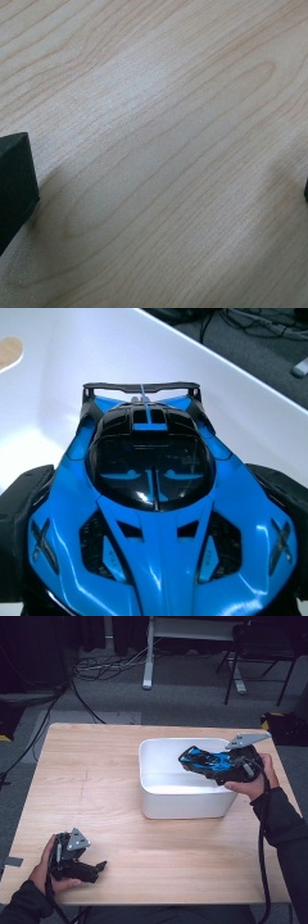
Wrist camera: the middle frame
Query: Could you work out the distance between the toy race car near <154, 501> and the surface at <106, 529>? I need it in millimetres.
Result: 14 mm
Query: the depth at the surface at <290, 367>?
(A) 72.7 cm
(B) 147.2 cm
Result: (B)
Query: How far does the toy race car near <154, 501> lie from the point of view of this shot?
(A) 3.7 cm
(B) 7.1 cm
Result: (B)
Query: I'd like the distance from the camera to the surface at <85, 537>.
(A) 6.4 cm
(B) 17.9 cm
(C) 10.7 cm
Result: (A)
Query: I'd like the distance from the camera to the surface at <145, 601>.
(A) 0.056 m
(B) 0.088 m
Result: (A)
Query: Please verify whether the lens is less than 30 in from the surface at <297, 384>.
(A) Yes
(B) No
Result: (B)
